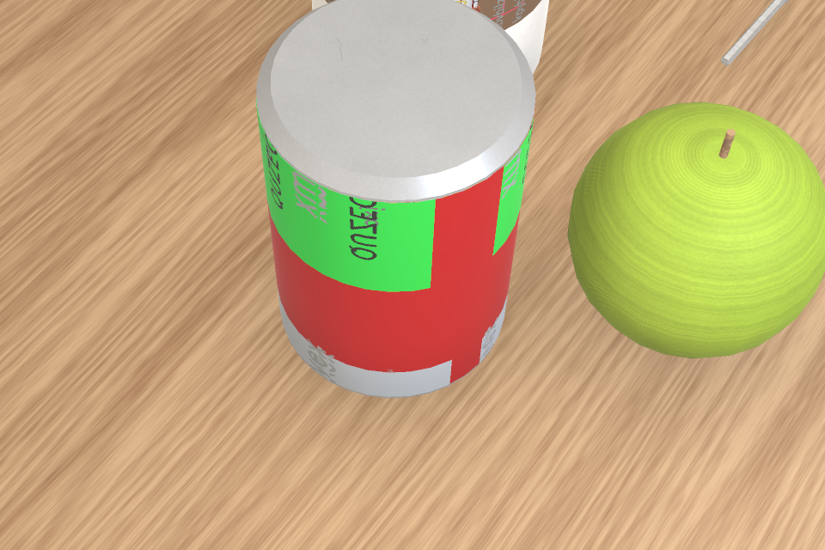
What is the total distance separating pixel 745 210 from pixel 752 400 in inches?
2.99

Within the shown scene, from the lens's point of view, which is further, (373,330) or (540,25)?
(540,25)

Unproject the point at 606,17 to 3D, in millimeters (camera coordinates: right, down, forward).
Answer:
(76, -101, 512)

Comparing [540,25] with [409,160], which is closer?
[409,160]

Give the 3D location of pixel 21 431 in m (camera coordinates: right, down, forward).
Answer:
(-0.121, 0.049, 0.406)

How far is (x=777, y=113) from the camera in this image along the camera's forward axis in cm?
48.6

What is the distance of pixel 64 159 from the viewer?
466mm

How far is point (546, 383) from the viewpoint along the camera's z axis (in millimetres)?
419

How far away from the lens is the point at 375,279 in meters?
0.356

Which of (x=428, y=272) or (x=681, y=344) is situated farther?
(x=681, y=344)

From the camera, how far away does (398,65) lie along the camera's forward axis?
1.135 feet

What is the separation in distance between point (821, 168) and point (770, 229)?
113mm

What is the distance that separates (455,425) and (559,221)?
0.089 meters

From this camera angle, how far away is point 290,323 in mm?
409

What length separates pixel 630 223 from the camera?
0.379 metres

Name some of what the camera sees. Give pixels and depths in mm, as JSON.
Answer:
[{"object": "can", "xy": [394, 187], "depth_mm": 325}]

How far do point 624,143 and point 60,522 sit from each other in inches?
7.97

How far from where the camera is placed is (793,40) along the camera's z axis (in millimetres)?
507
